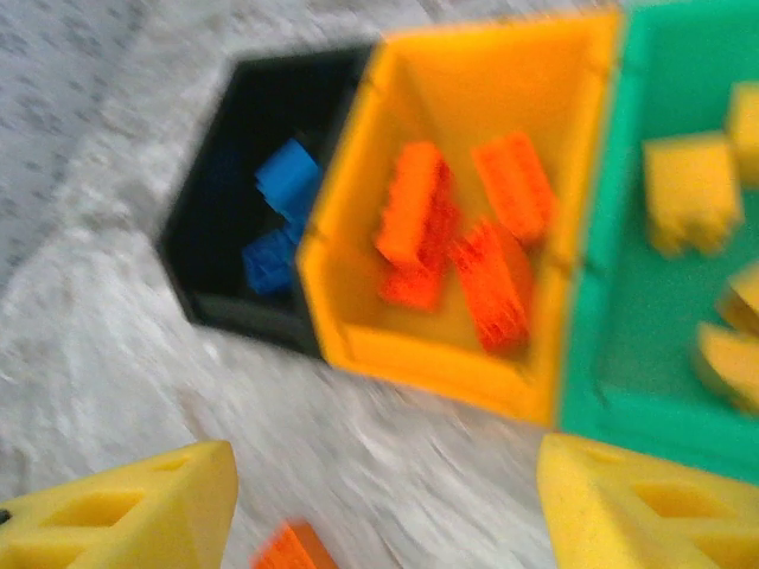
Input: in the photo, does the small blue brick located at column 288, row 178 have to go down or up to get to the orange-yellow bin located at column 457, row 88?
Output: up
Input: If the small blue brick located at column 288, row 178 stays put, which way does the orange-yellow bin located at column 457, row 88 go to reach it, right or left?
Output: left
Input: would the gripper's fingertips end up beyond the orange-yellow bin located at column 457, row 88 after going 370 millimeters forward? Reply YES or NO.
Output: YES
